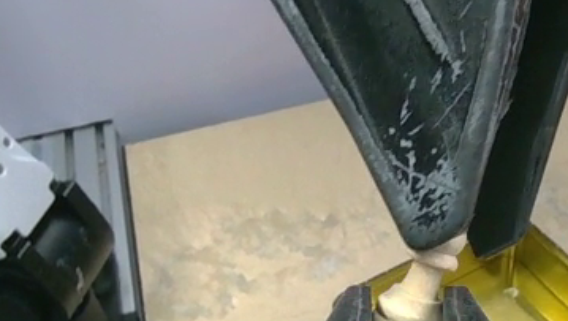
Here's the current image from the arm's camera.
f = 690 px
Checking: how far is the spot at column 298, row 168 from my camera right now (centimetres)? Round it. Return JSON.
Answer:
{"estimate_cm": 67}
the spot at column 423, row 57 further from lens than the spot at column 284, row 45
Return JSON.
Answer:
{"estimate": false}
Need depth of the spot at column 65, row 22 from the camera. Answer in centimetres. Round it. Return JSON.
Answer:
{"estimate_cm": 69}
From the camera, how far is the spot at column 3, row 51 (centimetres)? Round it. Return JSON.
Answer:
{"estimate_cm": 70}
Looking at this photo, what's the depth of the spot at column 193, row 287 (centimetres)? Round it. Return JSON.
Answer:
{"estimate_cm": 57}
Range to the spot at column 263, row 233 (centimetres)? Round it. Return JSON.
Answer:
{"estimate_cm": 61}
